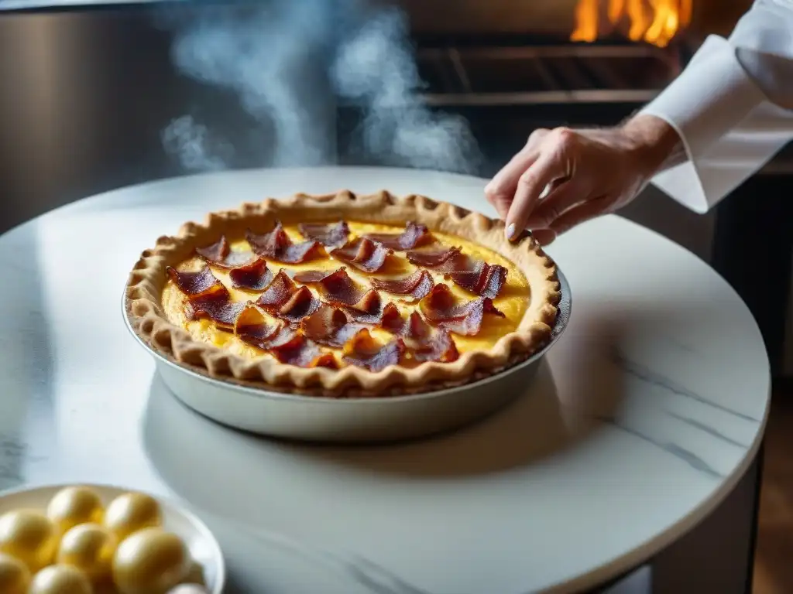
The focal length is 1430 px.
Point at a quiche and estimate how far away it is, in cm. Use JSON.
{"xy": [343, 295], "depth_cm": 86.8}
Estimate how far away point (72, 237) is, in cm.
100.4
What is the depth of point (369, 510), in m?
0.71
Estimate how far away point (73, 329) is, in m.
0.87
